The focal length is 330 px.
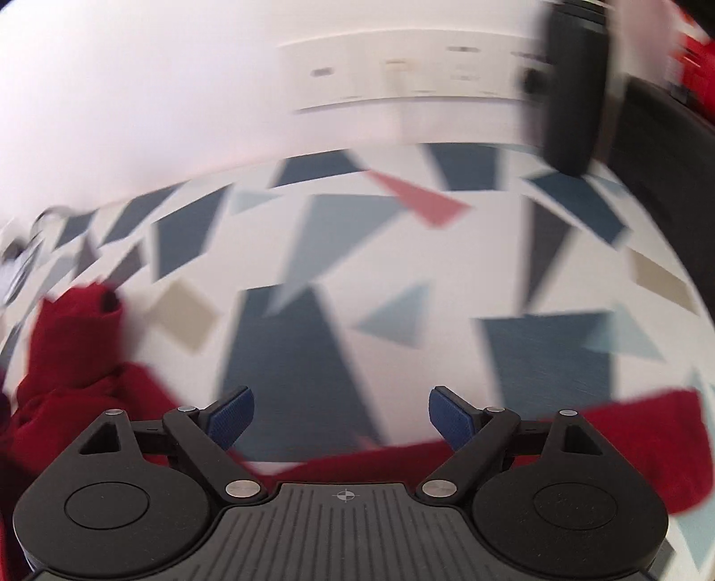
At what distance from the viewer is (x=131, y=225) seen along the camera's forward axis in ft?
1.262

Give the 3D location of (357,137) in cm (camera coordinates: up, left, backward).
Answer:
(22.3, -2.0, -39.0)

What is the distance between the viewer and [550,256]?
24.1cm

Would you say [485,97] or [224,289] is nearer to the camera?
[224,289]

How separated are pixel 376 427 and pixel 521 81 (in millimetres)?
418

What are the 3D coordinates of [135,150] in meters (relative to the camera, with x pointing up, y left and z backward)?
(0.244, 0.314, -0.393)

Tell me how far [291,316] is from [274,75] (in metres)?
0.303

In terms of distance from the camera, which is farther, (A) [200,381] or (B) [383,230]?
(B) [383,230]

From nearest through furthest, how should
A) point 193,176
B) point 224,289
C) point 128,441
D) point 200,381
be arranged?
point 128,441 → point 200,381 → point 224,289 → point 193,176

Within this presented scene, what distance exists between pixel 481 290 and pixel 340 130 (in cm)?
28.4

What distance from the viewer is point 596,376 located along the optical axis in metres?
0.174

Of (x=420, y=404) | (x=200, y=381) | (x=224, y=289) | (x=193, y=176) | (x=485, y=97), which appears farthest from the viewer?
(x=193, y=176)

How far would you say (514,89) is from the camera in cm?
30.9

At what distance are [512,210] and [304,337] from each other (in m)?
0.226

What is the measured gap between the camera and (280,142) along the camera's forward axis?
39.8 centimetres

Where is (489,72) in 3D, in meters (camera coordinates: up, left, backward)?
(0.289, -0.179, -0.299)

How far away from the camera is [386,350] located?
8.47 inches

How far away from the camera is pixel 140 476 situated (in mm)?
53

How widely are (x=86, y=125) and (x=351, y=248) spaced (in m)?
0.475

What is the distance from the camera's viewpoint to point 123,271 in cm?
32.4

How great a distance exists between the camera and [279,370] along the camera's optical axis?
0.219 metres
